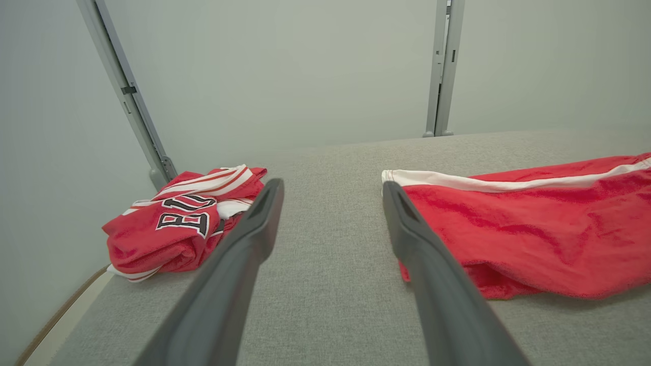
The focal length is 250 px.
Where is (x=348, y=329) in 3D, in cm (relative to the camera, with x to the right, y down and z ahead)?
(2.0, 12.8, 20.4)

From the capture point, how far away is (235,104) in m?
0.837

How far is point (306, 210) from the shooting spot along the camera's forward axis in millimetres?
330

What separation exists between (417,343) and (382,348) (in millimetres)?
28

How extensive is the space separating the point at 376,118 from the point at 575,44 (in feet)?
2.186

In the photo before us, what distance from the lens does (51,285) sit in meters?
0.459

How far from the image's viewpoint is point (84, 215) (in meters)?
0.552

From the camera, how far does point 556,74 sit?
78.4cm

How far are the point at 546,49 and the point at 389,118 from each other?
1.738 ft

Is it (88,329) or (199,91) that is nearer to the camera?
(88,329)

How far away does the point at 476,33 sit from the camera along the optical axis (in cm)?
73.2

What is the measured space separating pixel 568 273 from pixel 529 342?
0.069m

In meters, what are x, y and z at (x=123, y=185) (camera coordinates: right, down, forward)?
(-0.560, 0.027, 0.680)

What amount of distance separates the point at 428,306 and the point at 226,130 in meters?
0.921

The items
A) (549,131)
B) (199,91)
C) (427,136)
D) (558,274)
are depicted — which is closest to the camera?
(558,274)

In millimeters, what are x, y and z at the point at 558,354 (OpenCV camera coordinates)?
(176, 134, 173)

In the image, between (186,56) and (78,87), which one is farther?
(186,56)

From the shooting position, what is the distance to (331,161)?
0.452 m

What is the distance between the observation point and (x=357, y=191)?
355 millimetres

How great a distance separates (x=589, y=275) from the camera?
19.7cm

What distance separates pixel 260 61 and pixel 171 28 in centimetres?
27.2

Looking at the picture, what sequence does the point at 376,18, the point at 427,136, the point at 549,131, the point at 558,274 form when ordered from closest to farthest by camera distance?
1. the point at 558,274
2. the point at 549,131
3. the point at 376,18
4. the point at 427,136

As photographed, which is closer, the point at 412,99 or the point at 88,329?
the point at 88,329
